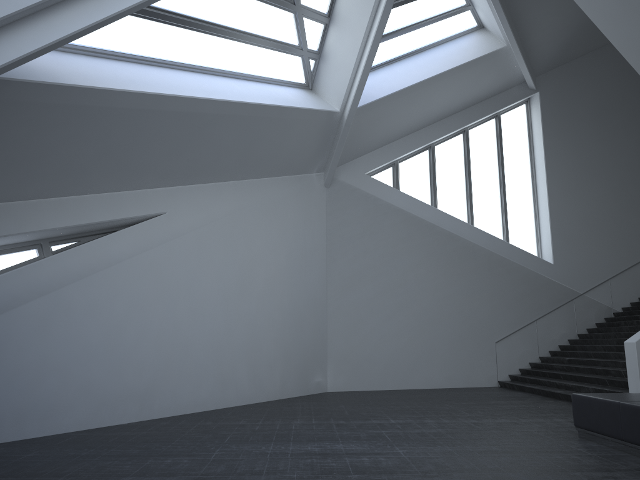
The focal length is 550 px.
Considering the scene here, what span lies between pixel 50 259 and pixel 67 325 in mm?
995

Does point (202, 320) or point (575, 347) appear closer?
point (202, 320)

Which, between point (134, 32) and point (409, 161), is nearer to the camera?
point (134, 32)

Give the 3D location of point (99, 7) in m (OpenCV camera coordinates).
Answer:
(-2.66, -2.81, 6.69)

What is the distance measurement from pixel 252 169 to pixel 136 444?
6.94 meters

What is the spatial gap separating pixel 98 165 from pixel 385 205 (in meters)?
9.10

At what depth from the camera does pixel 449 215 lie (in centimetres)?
1672

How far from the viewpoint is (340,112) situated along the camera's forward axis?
1395cm

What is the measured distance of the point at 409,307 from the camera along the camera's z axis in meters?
15.8

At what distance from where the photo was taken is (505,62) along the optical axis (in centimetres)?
1690

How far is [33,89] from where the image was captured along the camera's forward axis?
23.1ft

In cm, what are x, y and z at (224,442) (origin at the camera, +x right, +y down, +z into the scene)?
(-124, 262, 718)

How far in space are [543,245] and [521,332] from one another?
10.3ft

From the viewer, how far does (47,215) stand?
8346 mm

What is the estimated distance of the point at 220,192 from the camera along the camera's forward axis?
11723mm

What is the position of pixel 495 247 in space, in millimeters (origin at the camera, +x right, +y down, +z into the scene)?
(5403, 221, 17021)

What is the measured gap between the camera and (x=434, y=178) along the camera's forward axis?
17371mm

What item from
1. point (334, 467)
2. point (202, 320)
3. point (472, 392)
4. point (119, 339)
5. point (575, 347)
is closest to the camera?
point (334, 467)

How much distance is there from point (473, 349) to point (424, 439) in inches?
368

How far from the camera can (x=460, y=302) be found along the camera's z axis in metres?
16.3

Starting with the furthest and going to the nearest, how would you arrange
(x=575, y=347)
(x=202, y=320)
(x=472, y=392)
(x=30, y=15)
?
(x=575, y=347) > (x=472, y=392) > (x=202, y=320) > (x=30, y=15)

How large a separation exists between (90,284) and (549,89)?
16.3 meters

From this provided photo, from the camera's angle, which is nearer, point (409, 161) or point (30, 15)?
point (30, 15)
